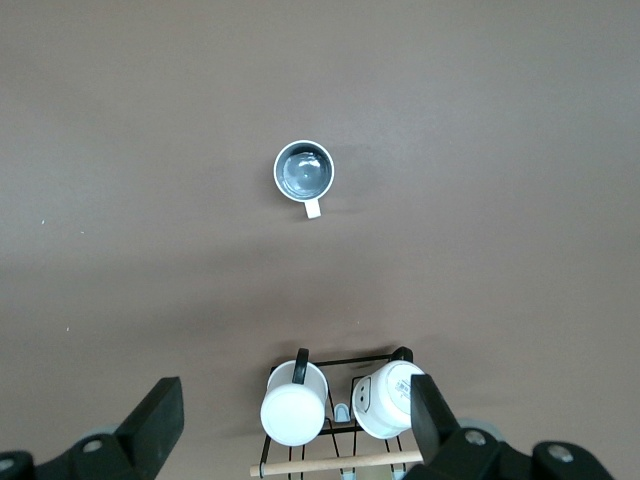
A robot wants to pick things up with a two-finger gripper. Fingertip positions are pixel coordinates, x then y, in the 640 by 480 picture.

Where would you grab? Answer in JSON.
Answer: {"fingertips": [[288, 201], [298, 139]]}

